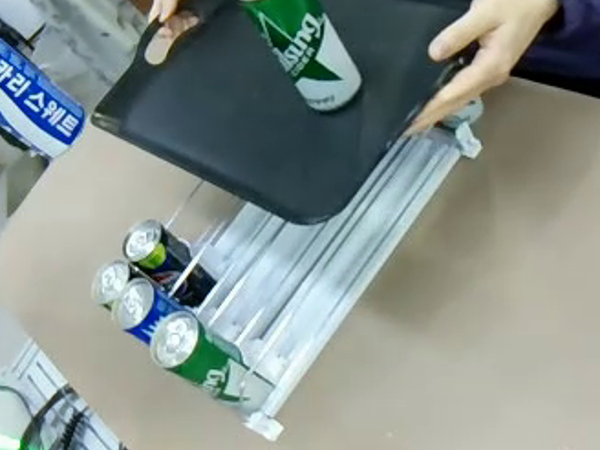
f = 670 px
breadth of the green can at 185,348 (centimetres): 4.4
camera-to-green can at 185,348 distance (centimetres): 54.5
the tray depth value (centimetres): 63.7
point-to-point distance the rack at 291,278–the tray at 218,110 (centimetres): 19.6
